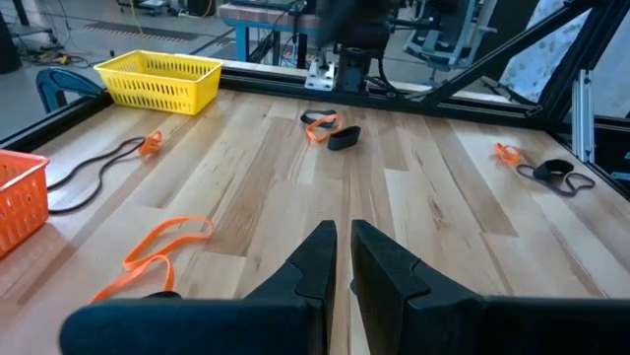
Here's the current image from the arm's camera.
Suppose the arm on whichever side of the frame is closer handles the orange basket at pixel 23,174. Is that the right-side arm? no
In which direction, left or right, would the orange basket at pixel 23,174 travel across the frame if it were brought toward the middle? right
